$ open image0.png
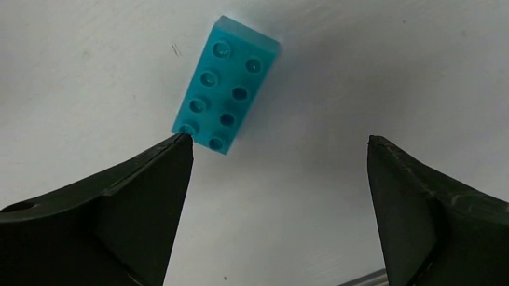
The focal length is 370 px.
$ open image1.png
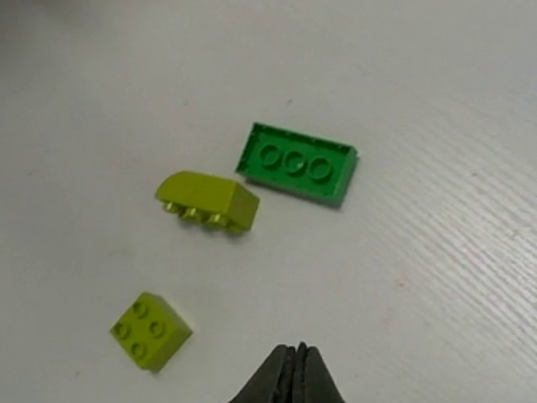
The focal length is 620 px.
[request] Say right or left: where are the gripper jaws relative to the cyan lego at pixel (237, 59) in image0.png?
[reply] right
